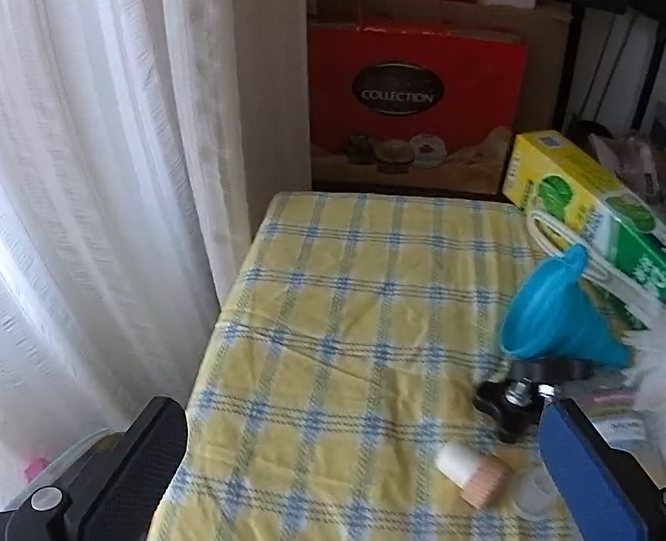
Query: Tell me the distance from the viewpoint to the spot at pixel x=145, y=193. (in centimeters)
Result: 32.1
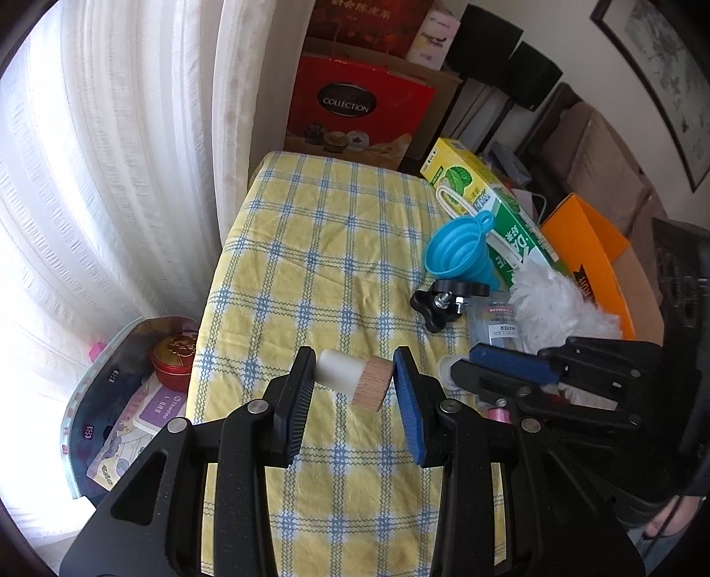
Query: Tell me the distance from the viewpoint to the spot at pixel x=331, y=368. (in centimeters)
Result: 11.1
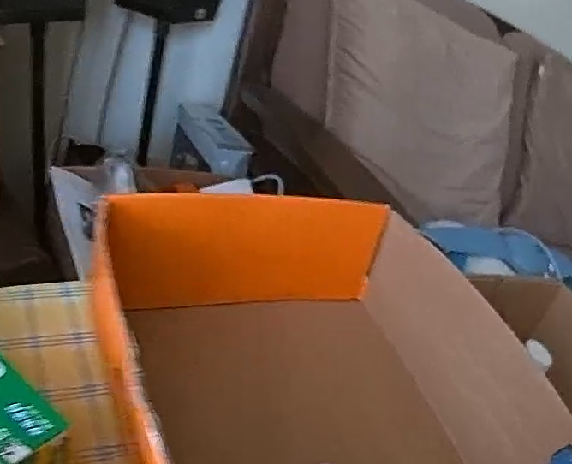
Query: Tell me the distance from the viewpoint to the spot at pixel x=203, y=435. (in centimeters)
Result: 30.0
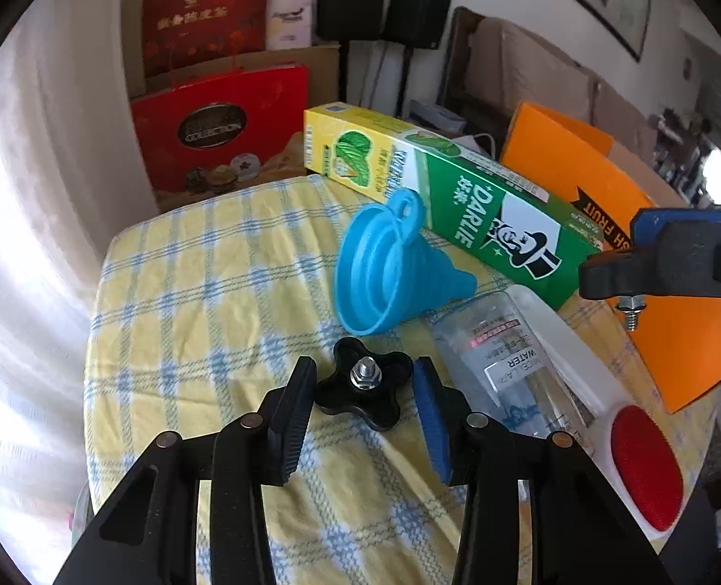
Query: Tell me the distance from the viewpoint to the spot at pixel x=455, y=352. (in centimeters)
Result: 12.5
